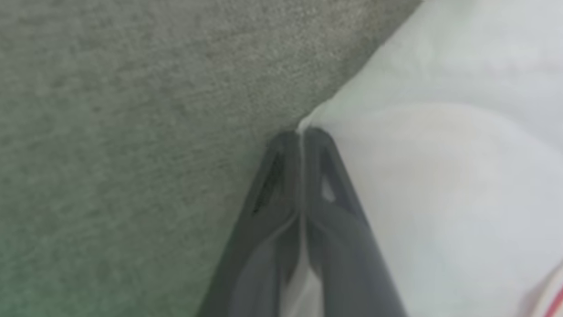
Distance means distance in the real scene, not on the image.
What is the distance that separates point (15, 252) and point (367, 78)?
3.04 inches

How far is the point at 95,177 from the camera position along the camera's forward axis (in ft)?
0.296

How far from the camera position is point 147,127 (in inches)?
3.57

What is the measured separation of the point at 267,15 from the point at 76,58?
37mm

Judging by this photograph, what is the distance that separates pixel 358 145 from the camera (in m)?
0.099

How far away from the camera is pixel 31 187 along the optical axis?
0.088 metres

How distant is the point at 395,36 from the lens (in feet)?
0.324

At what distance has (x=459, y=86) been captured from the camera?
0.322ft

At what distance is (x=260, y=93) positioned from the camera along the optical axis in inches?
3.72

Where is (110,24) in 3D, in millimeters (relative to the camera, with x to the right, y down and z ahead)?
(-32, -25, 86)

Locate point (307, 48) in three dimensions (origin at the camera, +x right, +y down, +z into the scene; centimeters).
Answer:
(0.6, -2.4, 9.5)

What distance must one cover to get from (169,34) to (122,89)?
14 mm

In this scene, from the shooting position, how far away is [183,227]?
0.096m

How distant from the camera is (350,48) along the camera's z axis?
0.320 ft

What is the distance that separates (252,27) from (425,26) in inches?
1.53

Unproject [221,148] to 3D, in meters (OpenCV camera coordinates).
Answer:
(-0.012, -0.002, 0.095)

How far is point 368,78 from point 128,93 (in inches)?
1.96

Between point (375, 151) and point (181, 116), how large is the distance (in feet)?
0.137
